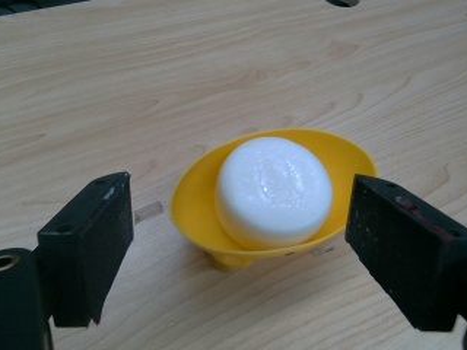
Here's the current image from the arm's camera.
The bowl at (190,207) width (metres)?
Approx. 0.074 metres
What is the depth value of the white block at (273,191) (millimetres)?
Approx. 169 millimetres
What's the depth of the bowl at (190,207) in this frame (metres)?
Approx. 0.183 metres
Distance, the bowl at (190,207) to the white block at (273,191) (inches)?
Approx. 1.9 inches
